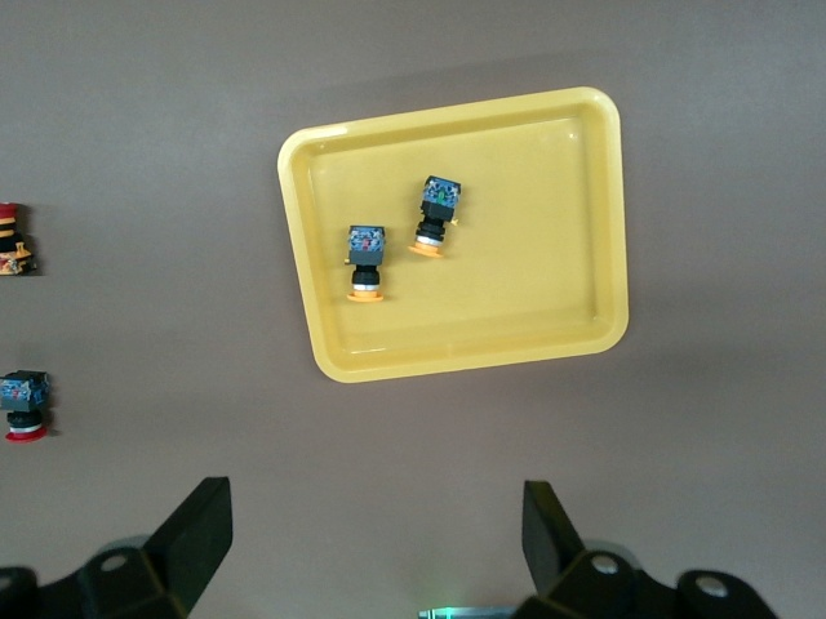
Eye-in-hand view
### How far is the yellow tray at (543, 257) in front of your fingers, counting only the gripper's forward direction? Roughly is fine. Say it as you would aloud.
thirty-eight centimetres

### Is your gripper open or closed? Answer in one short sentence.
My gripper is open.

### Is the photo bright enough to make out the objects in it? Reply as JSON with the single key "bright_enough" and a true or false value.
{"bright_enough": true}

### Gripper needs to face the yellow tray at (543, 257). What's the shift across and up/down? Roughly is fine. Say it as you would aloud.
right by fifteen centimetres, then up by seven centimetres

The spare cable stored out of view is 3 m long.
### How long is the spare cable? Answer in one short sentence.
The spare cable is 3 m long.

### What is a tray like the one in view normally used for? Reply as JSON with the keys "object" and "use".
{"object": "tray", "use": "holding or carrying items"}

